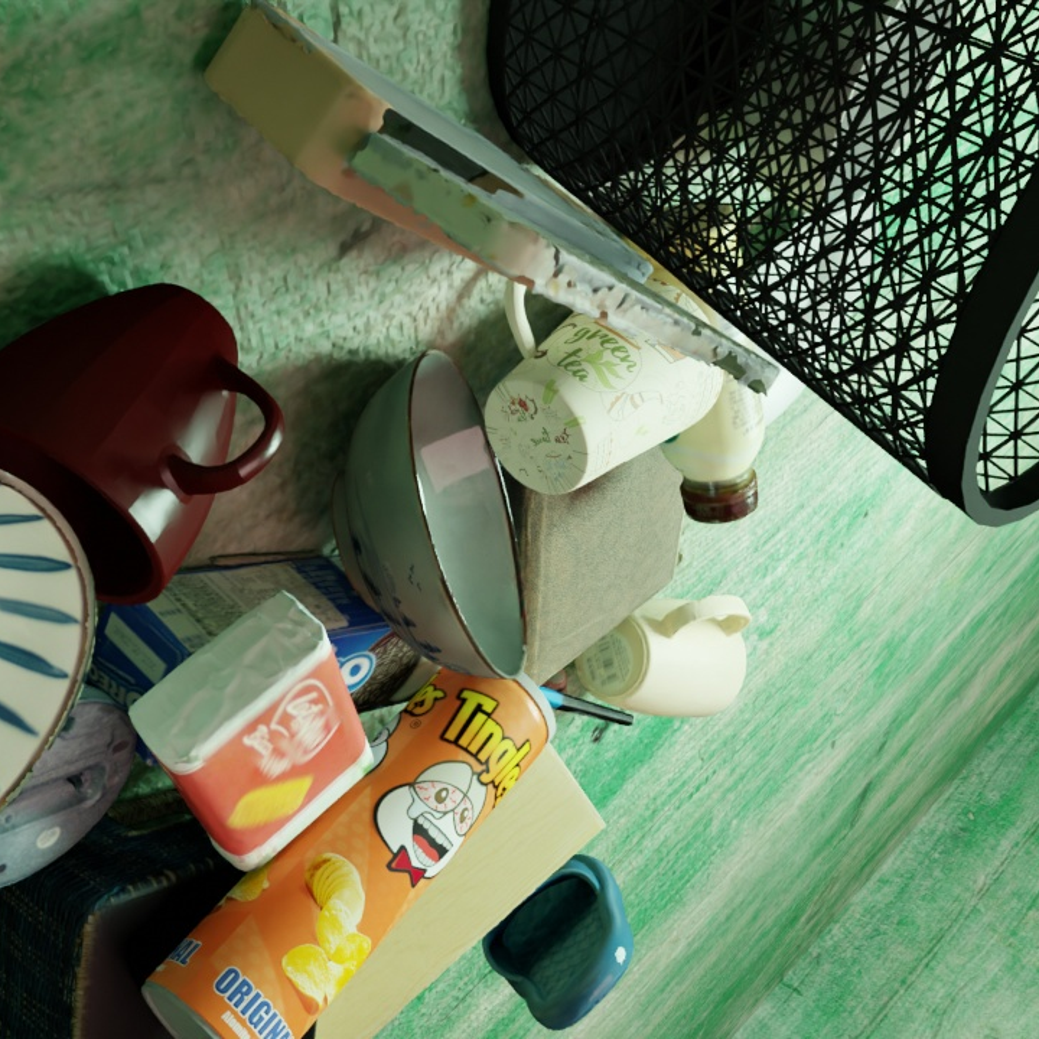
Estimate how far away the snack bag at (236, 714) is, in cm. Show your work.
Opposite edges: (177, 789), (339, 664)
Physical size: about 8.1 cm
Size in pixels = sqrt((339 - 177)^2 + (789 - 664)^2) = 205 px
Focal length: about 1320 px
Depth = focal length * physical size / size in pixels = 1320 * 8.1 / 205 = 52.2 cm
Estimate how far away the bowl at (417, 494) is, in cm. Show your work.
Opposite edges: (432, 350), (469, 675)
Physical size: about 14.3 cm
Size in pixels = sqrt((469 - 432)^2 + (675 - 350)^2) = 327 px
Depth = focal length * physical size / size in pixels = 1320 * 14.3 / 327 = 57.7 cm
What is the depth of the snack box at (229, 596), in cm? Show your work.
Opposite edges: (92, 661), (430, 667)
Physical size: about 15.5 cm
Size in pixels = sqrt((430 - 92)^2 + (667 - 661)^2) = 338 px
Depth = focal length * physical size / size in pixels = 1320 * 15.5 / 338 = 60.5 cm
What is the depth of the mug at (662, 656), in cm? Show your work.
Opposite edges: (574, 661), (746, 661)
Physical size: about 11.7 cm
Size in pixels = 746 - 574 = 172 px
Depth = focal length * physical size / size in pixels = 1320 * 11.7 / 172 = 89.8 cm
